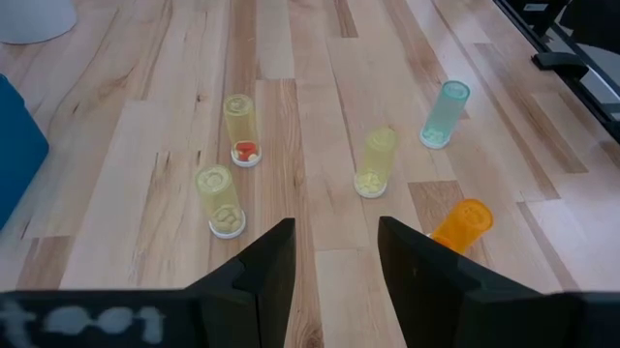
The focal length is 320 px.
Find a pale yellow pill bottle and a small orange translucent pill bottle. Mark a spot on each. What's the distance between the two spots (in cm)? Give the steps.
Pale yellow pill bottle: at (214, 178), depth ~ 19.5 cm
Small orange translucent pill bottle: at (468, 221), depth ~ 18.5 cm
Offset across the image ~ 15.5 cm
Depth offset = 19.5 - 18.5 = 1.0 cm
Total distance = sqrt(offset across the image**2 + depth offset**2) = sqrt(15.5**2 + 1.0**2) = 15.5 cm
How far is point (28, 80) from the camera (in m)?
0.33
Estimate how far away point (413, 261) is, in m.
0.08
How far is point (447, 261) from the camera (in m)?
0.07
